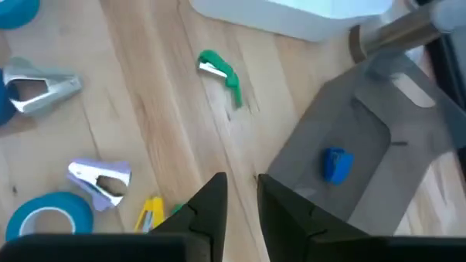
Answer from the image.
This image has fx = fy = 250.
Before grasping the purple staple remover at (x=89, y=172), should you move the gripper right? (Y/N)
N.
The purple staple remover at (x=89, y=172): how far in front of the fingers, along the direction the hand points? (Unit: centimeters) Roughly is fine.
11 cm.
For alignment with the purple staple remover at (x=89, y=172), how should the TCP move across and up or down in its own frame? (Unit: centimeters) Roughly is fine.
Left by 13 cm, down by 5 cm.
